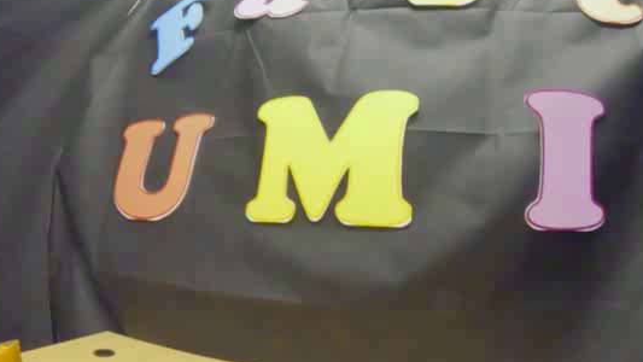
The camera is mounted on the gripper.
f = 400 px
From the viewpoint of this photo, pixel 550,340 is 56 cm away.
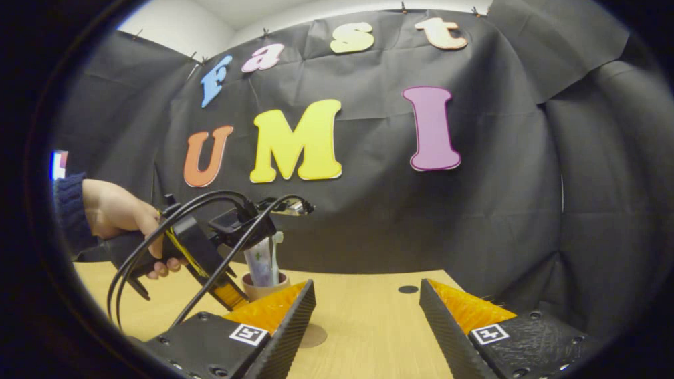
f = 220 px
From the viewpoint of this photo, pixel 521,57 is 43 cm away.
